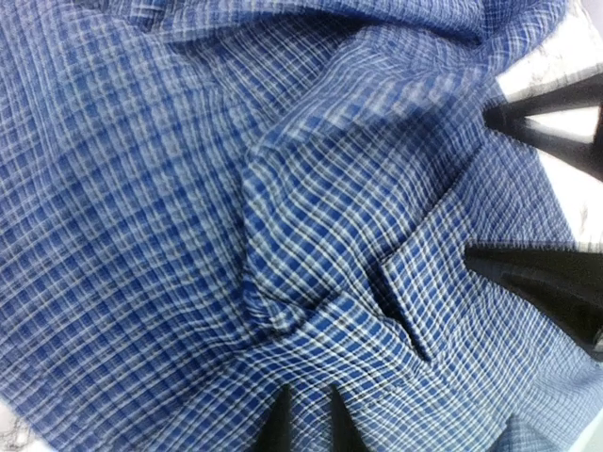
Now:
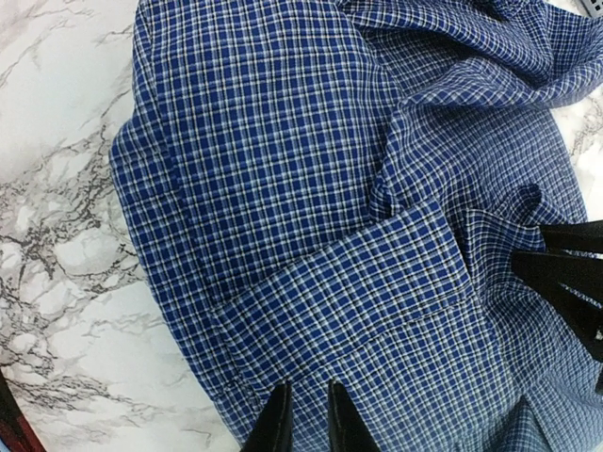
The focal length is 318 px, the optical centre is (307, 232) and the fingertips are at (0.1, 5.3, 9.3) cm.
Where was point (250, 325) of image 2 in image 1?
out of view
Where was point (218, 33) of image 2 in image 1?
out of view
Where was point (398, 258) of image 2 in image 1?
[316, 366]
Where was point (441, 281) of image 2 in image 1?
[378, 370]
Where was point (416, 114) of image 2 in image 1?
[279, 159]
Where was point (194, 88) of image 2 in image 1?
out of view
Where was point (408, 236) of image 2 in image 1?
[321, 347]
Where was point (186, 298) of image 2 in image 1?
out of view
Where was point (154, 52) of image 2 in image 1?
out of view
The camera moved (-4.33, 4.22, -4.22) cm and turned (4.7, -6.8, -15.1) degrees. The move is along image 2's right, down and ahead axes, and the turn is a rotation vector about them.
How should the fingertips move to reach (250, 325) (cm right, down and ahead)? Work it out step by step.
In image 1: out of view, so can't triangulate
Estimated depth ≈ 13.7 cm
Right of the camera = (x - centre x) * depth / focal length = (250 - 307) * 13.7 / 318 = -2.5 cm
Down from the camera = (y - centre y) * depth / focal length = (325 - 232) * 13.7 / 318 = 4.0 cm
Offset = (right, down, depth) - fingertips = (-2.5, 4.0, 13.7) - (0.1, 5.3, 9.3) = (-2.6, -1.3, 4.4) cm
Would the fingertips close on that exact spot? no
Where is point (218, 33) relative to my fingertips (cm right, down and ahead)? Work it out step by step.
In image 1: out of view, so can't triangulate
Estimated depth ≈ 11.7 cm
Right of the camera ≈ -3.9 cm
Down from the camera ≈ -8.7 cm
Offset = (right, down, depth) - fingertips = (-3.9, -8.7, 11.7) - (0.1, 5.3, 9.3) = (-4.0, -14.0, 2.4) cm
Would the fingertips close on that exact spot? no
